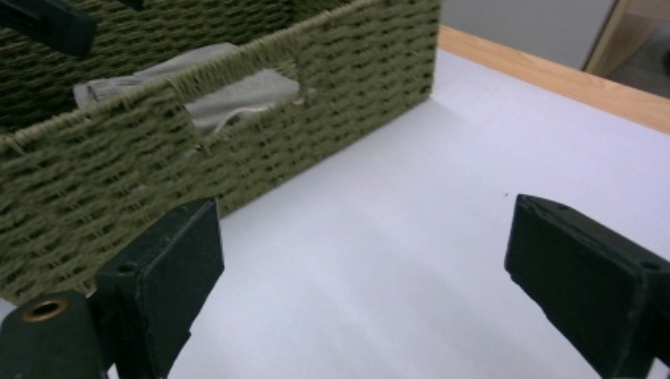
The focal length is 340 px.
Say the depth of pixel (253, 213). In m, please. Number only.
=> 0.275
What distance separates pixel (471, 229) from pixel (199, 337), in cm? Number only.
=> 19.5
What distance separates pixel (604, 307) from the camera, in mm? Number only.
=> 68
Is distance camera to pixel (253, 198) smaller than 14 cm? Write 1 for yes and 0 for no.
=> 0
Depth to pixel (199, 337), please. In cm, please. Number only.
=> 21.1
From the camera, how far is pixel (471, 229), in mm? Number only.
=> 246
